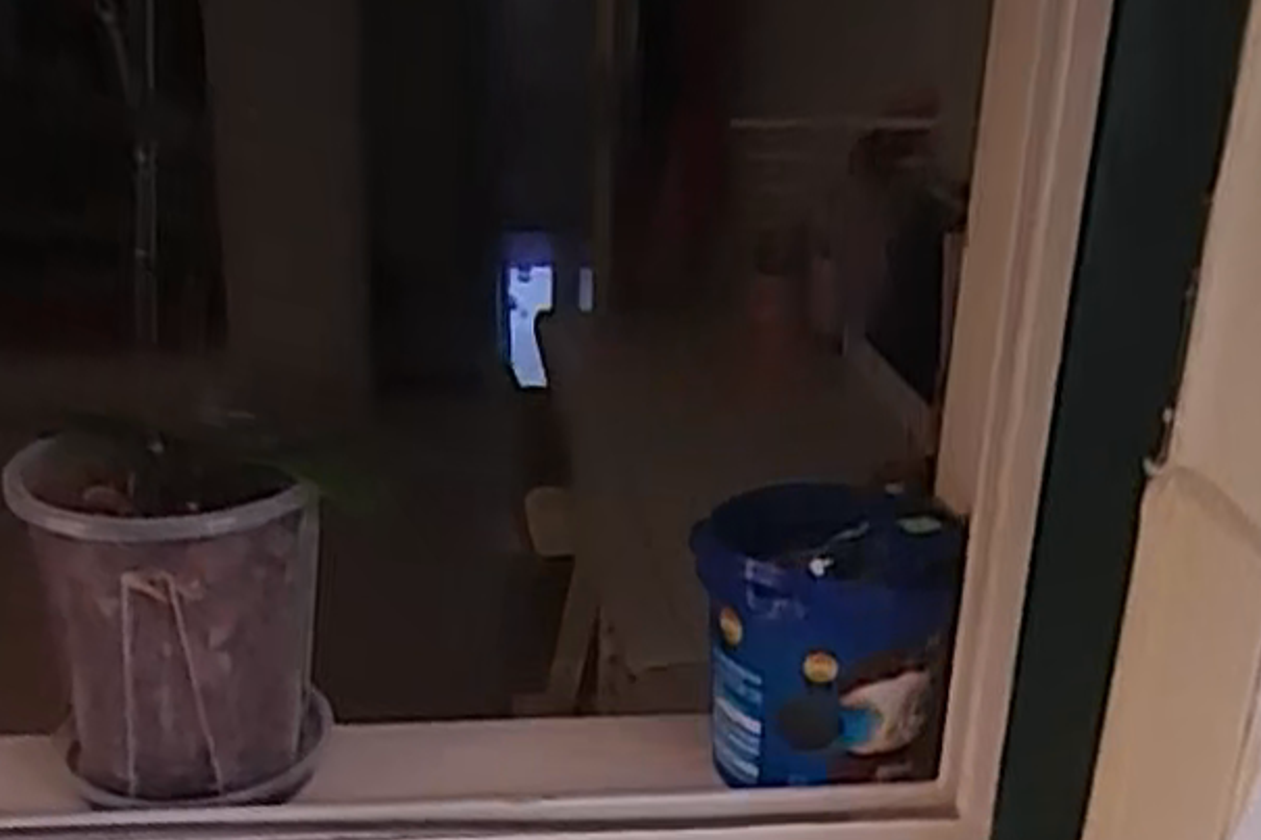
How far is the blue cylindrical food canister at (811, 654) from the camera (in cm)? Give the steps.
Endpoints: (828, 482), (828, 784)
Real span ≈ 15.6 cm
Span in the image = 784 - 482 = 302 px
Focal length ≈ 1490 px
Depth = focal length * real span / span in the image = 1490 * 15.6 / 302 = 77.0 cm
